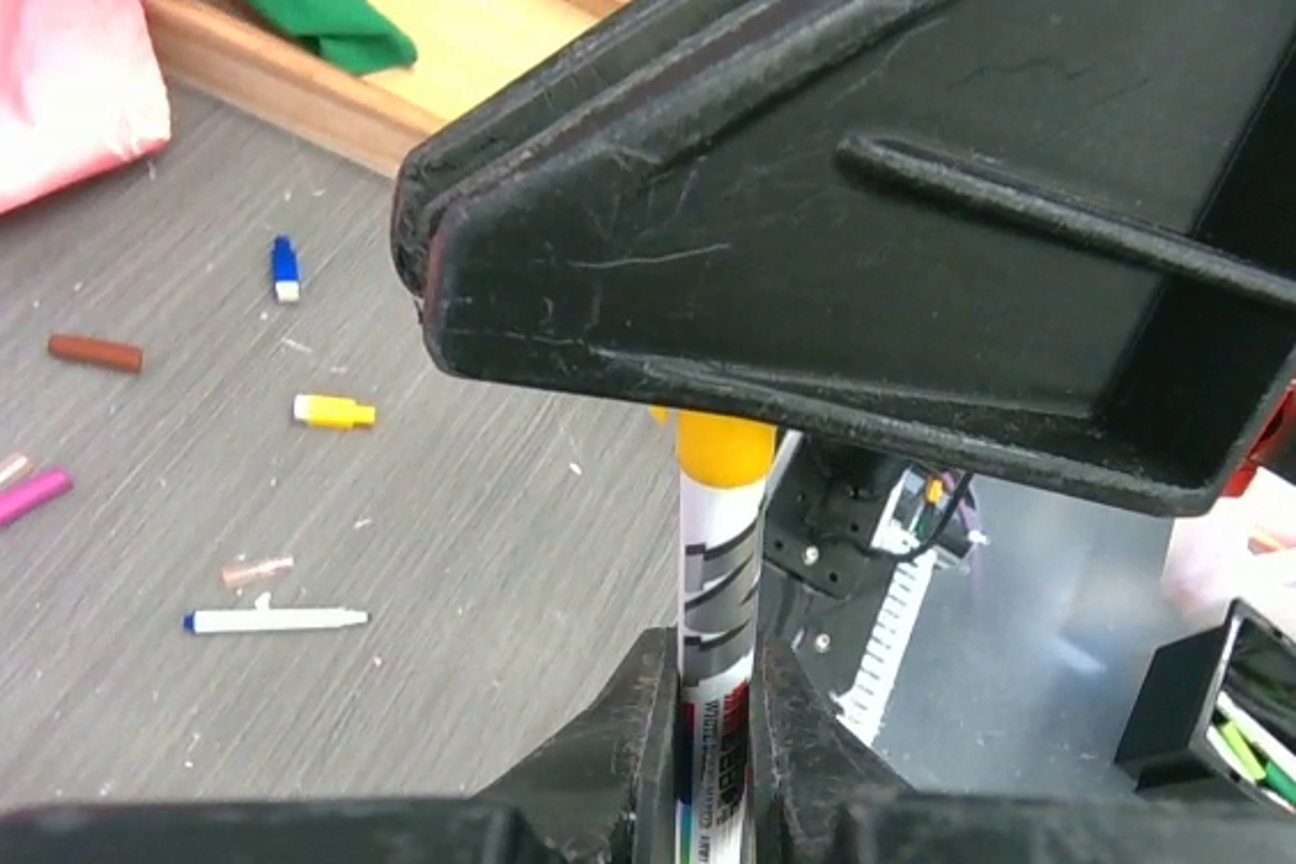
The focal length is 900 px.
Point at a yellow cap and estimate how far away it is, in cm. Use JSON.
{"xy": [332, 412], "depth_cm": 49.0}
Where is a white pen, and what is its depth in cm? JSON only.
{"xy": [203, 623], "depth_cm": 43.3}
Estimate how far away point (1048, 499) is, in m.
0.66
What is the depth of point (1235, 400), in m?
0.09
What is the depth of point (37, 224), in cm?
48.1
